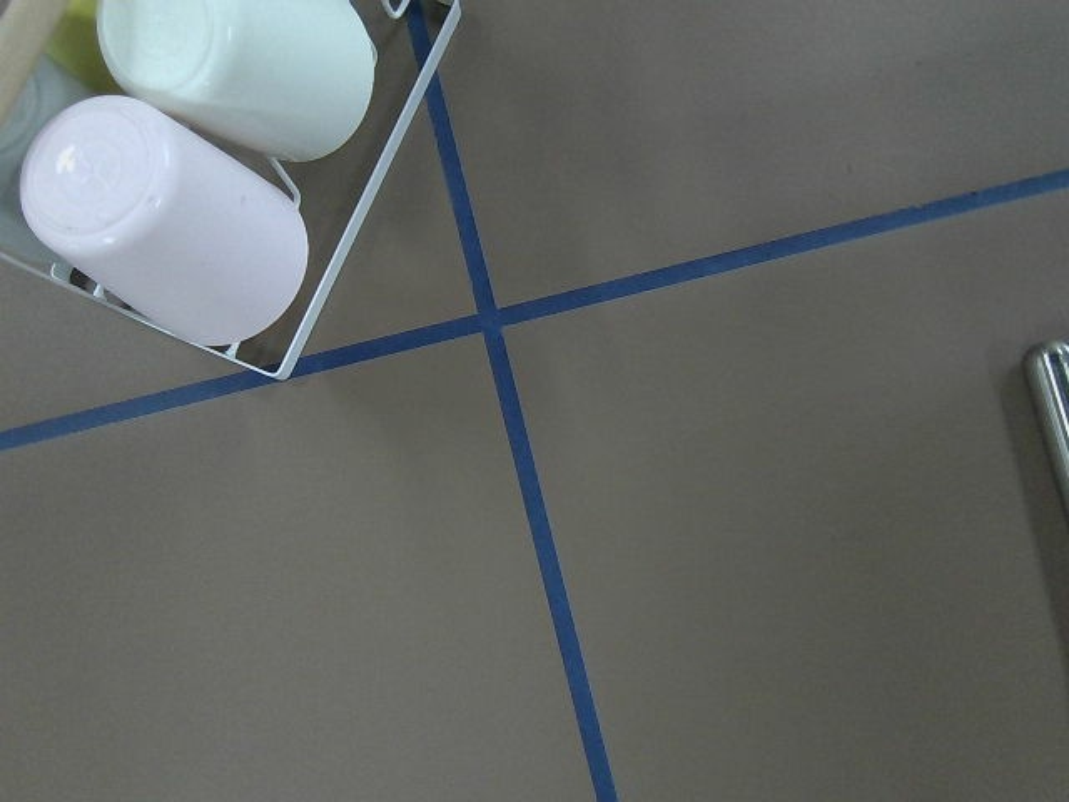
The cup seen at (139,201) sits 251 mm from the camera.
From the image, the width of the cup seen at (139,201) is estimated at 63 mm.
